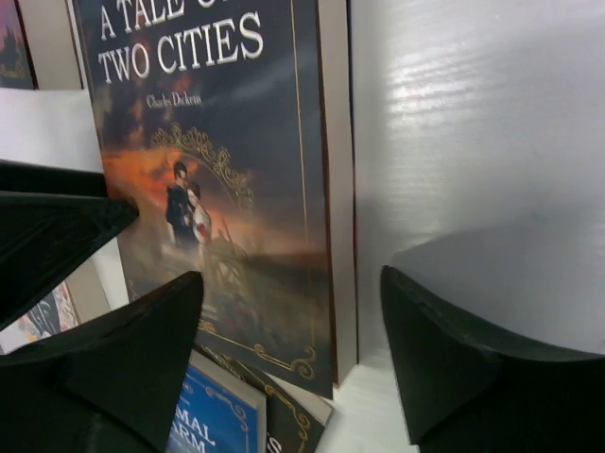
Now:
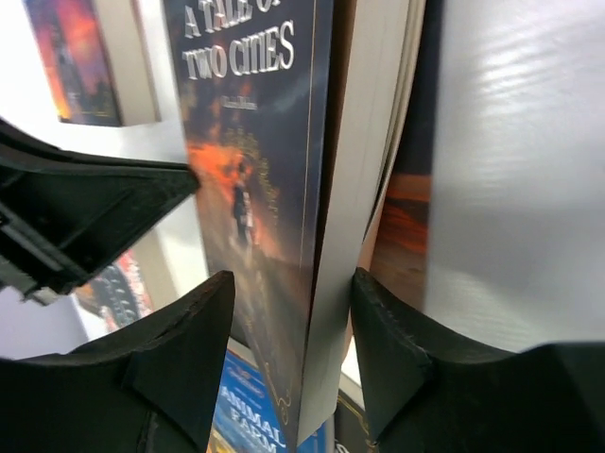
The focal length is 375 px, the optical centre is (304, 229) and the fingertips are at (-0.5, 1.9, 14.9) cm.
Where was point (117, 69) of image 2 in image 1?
[28, 26]
